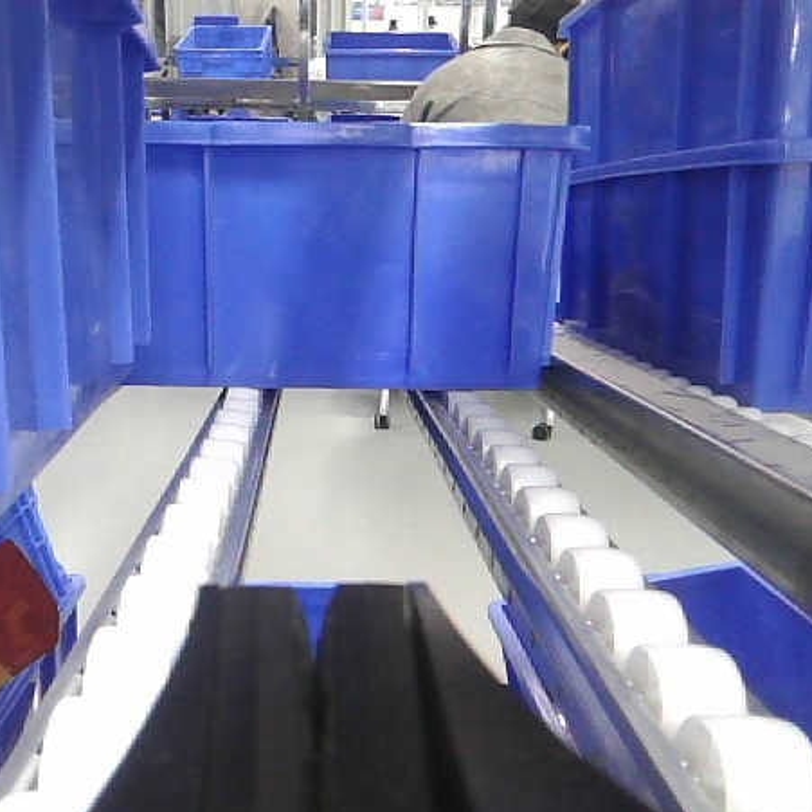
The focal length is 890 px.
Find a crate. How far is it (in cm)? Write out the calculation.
Pixel: (328, 252)
Endpoints: (356, 385), (359, 124)
Size in the image = sqrt((359 - 356)^2 + (385 - 124)^2) = 261 px
Real size: about 17.2 cm
Depth = focal length * real size / size in the image = 890 * 17.2 / 261 = 58.7 cm
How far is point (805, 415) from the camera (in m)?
0.639
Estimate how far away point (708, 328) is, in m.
0.586
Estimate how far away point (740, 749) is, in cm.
23.9
